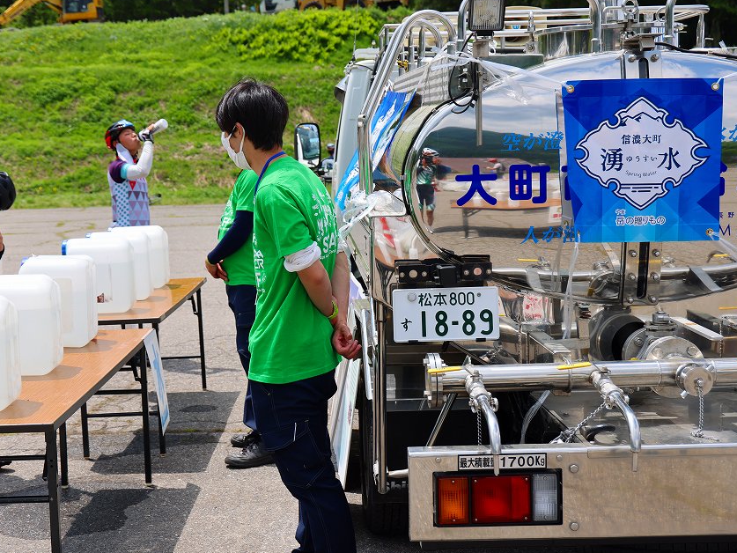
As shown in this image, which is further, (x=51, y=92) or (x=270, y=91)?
(x=51, y=92)

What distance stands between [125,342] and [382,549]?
156 cm

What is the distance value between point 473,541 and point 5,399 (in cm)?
173

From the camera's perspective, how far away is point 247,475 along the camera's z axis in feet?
16.6

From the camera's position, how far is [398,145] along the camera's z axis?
3492mm

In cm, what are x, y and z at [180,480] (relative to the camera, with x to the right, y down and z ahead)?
(-101, 109, 500)

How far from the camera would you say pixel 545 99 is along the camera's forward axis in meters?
3.17

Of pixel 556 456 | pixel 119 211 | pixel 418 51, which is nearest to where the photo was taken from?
pixel 556 456

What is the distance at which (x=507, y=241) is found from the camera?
3281 mm

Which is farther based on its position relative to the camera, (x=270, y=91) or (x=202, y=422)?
(x=202, y=422)

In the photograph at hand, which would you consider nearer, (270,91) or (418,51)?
(270,91)

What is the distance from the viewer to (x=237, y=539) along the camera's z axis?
423cm

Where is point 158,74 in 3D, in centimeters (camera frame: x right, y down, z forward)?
(-710, -682, 3127)

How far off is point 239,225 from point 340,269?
1.56 metres

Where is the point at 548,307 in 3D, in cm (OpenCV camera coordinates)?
(66, 11, 348)

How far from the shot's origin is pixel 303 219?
3120 mm

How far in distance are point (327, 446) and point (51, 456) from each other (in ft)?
3.26

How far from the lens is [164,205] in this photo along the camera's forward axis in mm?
21725

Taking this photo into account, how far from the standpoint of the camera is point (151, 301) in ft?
18.7

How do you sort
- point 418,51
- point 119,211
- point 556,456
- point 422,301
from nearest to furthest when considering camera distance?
point 556,456 < point 422,301 < point 418,51 < point 119,211

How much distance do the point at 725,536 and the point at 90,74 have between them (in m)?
31.3

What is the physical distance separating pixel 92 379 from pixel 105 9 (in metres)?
54.8

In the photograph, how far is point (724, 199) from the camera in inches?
129
